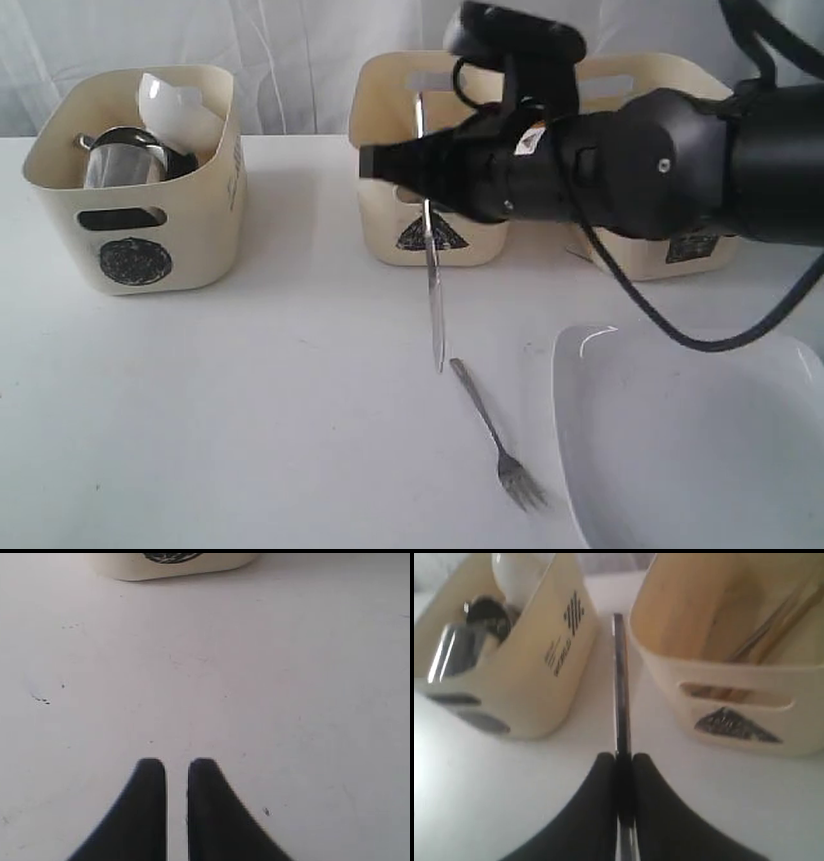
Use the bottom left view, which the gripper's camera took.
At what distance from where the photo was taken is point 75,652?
0.346m

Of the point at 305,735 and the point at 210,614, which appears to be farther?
the point at 210,614

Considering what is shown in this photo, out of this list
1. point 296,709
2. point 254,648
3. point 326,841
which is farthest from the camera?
point 254,648

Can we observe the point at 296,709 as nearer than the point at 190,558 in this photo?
Yes

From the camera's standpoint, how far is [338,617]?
1.265ft

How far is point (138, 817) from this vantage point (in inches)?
3.73

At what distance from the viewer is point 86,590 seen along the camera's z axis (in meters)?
0.396

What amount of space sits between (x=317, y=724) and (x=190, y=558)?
0.536 ft

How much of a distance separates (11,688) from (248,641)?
16.0 centimetres

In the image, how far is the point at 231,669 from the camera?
1.119 ft

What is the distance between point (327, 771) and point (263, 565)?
20.7 centimetres

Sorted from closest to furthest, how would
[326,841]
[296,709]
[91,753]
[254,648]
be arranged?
[326,841] → [91,753] → [296,709] → [254,648]

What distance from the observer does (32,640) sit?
35.2 centimetres

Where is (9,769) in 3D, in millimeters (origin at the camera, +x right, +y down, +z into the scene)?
(-104, 33, 278)

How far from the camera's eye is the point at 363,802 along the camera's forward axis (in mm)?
277

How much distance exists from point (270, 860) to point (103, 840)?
0.026 metres

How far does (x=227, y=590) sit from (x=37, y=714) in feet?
0.590

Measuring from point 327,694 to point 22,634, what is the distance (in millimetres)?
210

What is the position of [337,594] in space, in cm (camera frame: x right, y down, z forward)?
(10.2, -8.7, 40.6)

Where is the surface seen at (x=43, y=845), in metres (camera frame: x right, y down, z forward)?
(-0.076, 0.065, 0.250)

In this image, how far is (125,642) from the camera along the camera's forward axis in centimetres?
35.5

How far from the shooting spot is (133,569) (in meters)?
0.390

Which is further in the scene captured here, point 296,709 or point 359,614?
point 359,614
